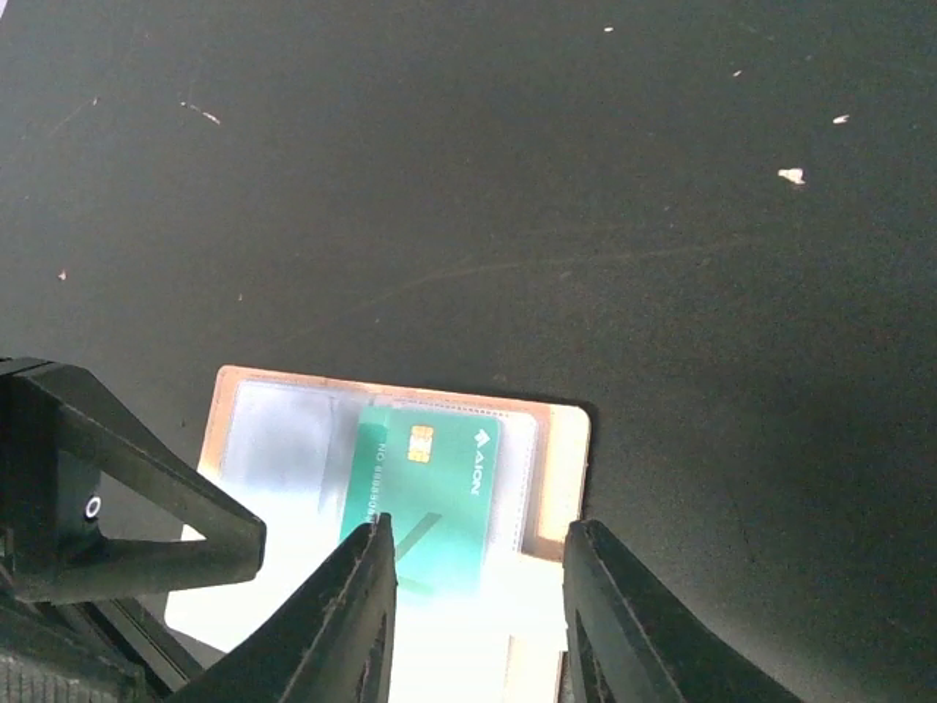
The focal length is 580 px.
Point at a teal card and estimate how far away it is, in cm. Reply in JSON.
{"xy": [425, 467], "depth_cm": 17.6}
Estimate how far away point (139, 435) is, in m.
0.151
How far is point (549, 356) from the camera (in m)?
0.175
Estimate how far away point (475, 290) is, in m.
0.192
